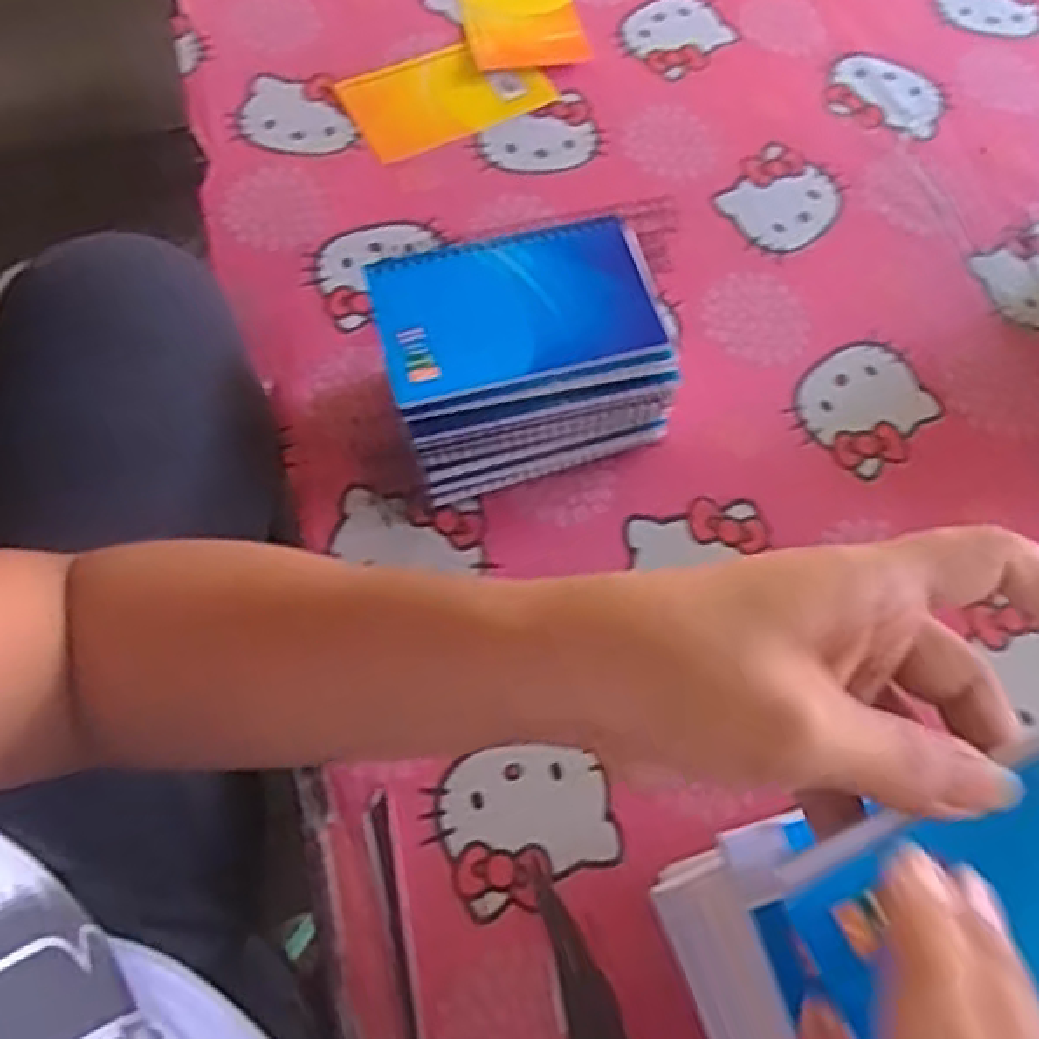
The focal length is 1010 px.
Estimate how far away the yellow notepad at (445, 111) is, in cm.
68.1
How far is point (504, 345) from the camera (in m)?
0.473
